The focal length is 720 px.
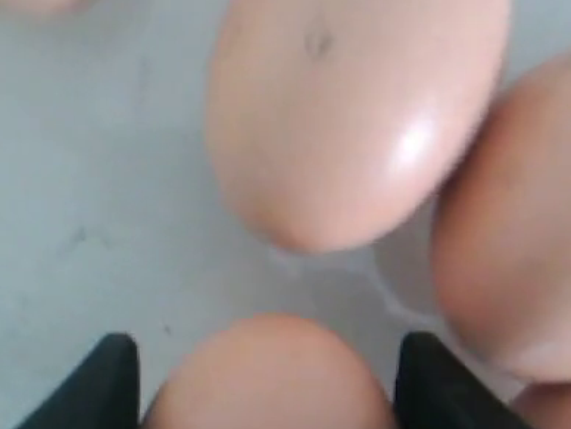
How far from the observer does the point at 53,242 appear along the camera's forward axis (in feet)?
0.486

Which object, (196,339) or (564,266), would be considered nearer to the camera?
(564,266)

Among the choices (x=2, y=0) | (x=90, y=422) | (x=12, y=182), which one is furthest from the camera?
(x=12, y=182)

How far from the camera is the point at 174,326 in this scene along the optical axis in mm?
151

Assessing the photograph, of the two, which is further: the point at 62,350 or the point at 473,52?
the point at 62,350

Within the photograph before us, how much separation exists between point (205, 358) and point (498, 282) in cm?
4.5

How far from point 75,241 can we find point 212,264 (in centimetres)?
2.8

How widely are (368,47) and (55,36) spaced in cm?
7.5

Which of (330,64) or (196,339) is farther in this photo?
(196,339)

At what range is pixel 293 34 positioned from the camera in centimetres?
10.1

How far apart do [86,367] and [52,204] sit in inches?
2.11

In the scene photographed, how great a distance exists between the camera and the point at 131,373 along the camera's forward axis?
4.35 inches

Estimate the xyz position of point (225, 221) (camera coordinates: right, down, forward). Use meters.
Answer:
(-0.012, 0.002, 0.151)

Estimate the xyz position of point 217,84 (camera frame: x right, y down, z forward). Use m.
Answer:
(-0.011, -0.020, 0.112)

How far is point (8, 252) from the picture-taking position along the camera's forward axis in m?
0.147

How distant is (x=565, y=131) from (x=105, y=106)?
3.46 inches

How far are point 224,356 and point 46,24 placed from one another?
0.083 m

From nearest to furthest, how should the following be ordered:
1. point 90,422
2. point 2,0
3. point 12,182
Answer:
point 90,422
point 2,0
point 12,182

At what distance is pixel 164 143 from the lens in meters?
0.148

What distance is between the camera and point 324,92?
0.326 feet

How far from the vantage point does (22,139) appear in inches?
5.75

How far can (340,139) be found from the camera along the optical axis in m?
0.100

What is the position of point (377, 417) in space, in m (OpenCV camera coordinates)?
(0.012, 0.027, 0.099)
